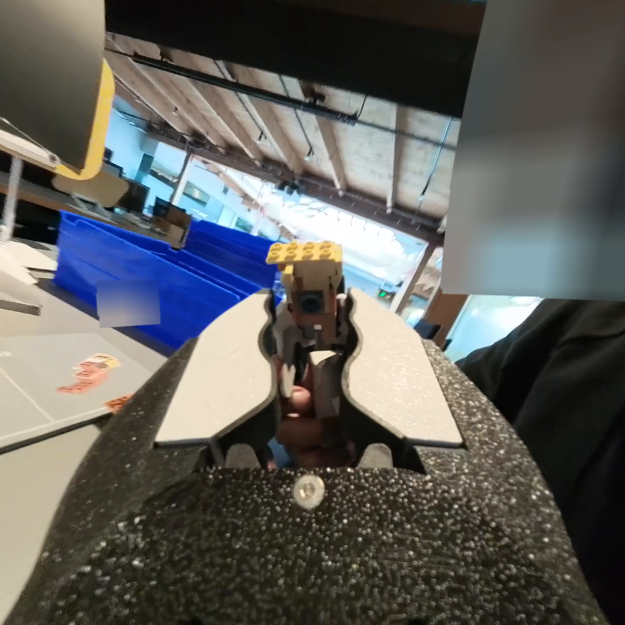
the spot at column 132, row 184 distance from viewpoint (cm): 254.0
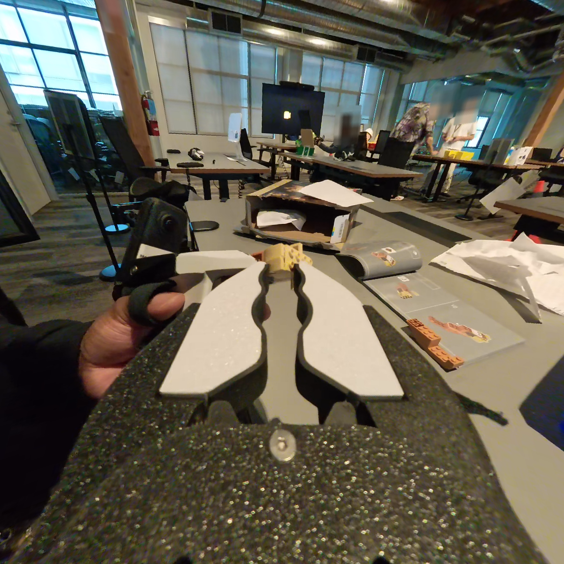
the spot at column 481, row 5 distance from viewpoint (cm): 406.3
